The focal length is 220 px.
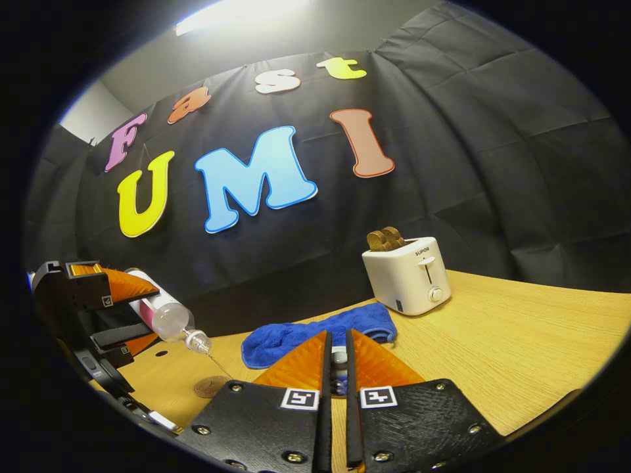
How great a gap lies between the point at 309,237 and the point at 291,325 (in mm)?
268

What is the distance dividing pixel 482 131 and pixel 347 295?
71.5 cm

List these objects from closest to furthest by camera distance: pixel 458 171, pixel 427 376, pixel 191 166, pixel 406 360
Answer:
pixel 427 376 < pixel 406 360 < pixel 458 171 < pixel 191 166

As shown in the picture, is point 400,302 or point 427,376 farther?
point 400,302

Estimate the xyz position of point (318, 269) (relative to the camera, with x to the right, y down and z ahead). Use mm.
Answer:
(7, 103, 574)

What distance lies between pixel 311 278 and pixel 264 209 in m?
0.255

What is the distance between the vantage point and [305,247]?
577mm

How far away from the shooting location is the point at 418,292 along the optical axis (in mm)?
347

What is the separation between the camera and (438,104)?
0.511 metres

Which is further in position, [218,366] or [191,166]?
[191,166]

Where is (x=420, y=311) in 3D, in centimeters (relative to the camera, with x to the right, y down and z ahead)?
(19.8, 16.2, 34.5)

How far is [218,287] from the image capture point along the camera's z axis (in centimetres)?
55.1

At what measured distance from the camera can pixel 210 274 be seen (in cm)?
55.2

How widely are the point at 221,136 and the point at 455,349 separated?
34.88 inches

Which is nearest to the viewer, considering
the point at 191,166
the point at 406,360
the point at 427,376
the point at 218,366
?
the point at 427,376

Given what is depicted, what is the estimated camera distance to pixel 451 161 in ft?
1.774

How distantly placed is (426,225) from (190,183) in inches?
30.82

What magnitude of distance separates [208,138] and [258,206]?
1.259 ft

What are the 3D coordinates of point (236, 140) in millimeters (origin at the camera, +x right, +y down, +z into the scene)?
(-275, -368, 620)

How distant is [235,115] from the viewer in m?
0.647

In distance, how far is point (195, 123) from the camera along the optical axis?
25.19 inches

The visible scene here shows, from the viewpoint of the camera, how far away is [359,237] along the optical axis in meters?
0.594

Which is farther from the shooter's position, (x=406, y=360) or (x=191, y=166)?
(x=191, y=166)
